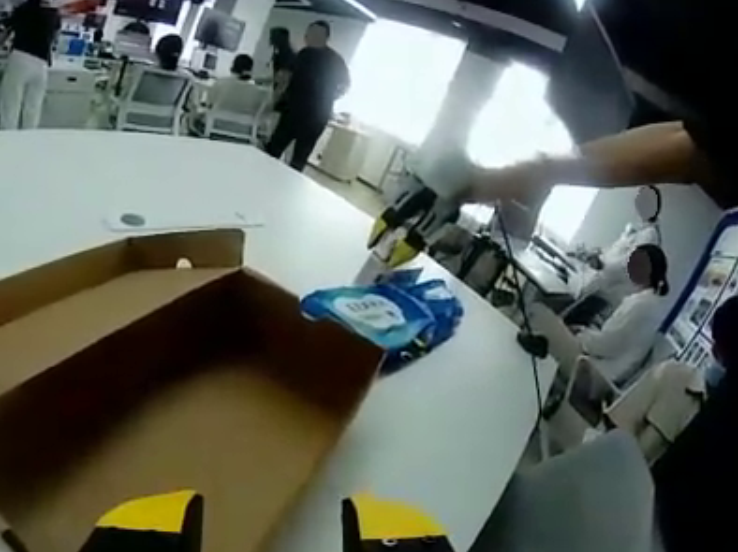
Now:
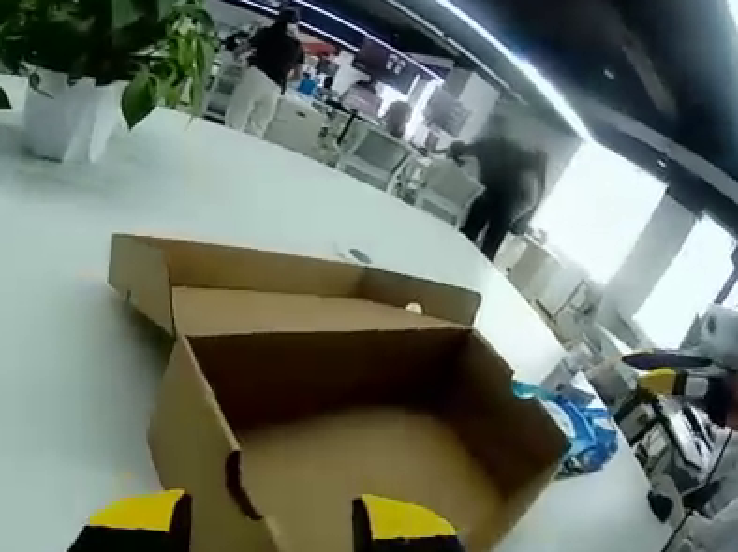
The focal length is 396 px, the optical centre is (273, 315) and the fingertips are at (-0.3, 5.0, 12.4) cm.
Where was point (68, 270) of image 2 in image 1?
out of view
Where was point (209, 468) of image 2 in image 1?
[2, 545]
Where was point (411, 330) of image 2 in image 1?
[179, 298]
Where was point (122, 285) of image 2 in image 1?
out of view
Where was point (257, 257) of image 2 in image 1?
[4, 286]
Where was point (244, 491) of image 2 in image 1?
out of view
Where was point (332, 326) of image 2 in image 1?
[97, 333]
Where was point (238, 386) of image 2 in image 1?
[29, 430]
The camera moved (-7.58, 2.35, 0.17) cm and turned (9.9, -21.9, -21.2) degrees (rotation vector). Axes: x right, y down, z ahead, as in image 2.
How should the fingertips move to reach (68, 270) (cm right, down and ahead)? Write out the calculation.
Match in image 1: out of view, so can't triangulate
Depth by eye: about 30.9 cm
Right of the camera: about -17.8 cm
Down from the camera: about -3.9 cm
From the fingertips = (right, down, depth) - fingertips = (-17.8, -3.9, 30.9) - (-0.3, 5.0, 12.4) = (-17.5, -8.9, 18.5) cm
Between the fingers? no
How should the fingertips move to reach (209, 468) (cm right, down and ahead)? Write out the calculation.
Match in image 1: (2, 545)
Lens distortion: too large to triangulate
Depth by eye: about 15.6 cm
Right of the camera: about -2.7 cm
Down from the camera: about 6.4 cm
From the fingertips = (right, down, depth) - fingertips = (-2.7, 6.4, 15.6) - (-0.3, 5.0, 12.4) = (-2.4, 1.4, 3.2) cm
Between the fingers? no
